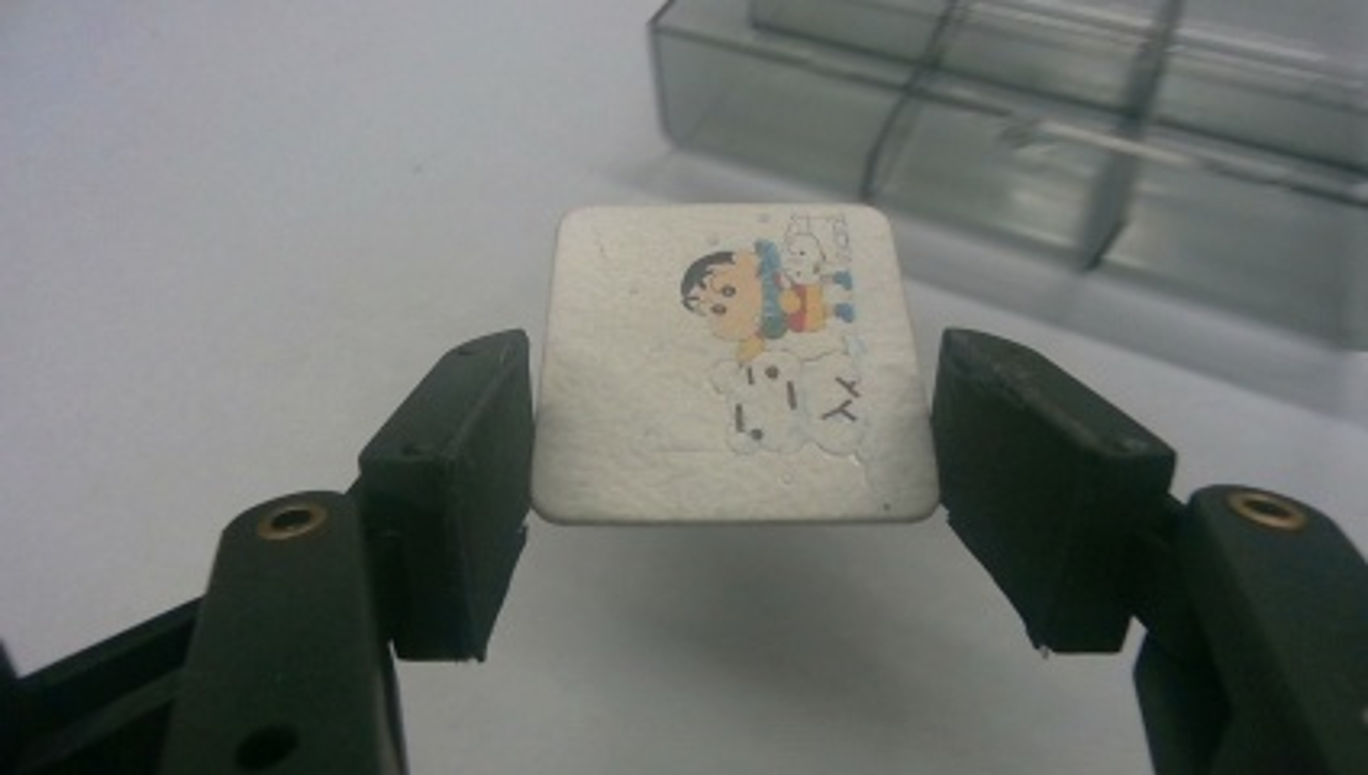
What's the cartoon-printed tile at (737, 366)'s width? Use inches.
2.0 in
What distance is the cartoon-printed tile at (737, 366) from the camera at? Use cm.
9.5 cm
